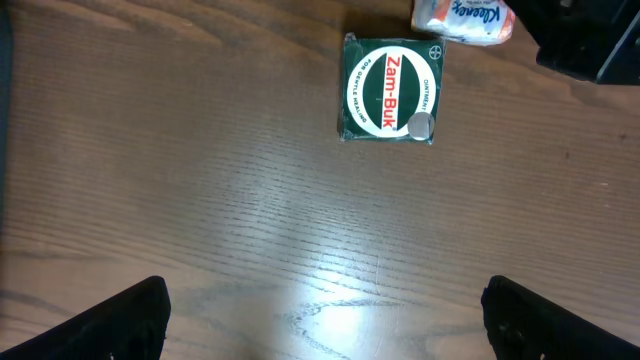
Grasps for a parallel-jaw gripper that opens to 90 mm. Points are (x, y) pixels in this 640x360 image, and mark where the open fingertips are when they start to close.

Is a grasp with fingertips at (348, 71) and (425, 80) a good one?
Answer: No

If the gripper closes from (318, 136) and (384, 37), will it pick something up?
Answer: No

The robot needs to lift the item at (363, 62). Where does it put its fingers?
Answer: [[325, 87], [447, 93]]

